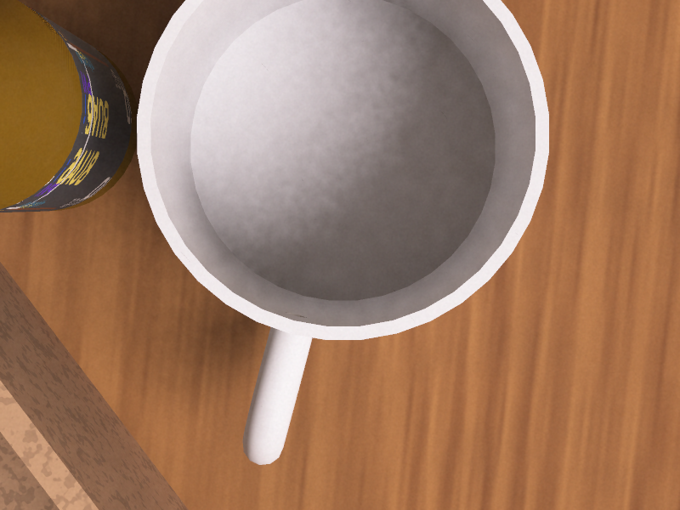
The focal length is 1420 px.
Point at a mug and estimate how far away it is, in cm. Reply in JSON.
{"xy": [340, 166], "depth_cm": 39.2}
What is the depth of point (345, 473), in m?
0.399
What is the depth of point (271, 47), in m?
0.391
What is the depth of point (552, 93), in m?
0.395
